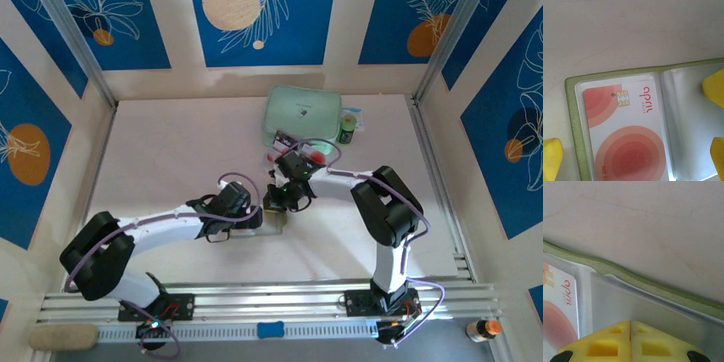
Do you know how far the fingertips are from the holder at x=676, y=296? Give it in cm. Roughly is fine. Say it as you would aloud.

three centimetres

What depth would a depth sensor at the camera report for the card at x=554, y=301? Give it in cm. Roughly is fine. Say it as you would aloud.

thirteen centimetres

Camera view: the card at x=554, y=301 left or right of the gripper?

left

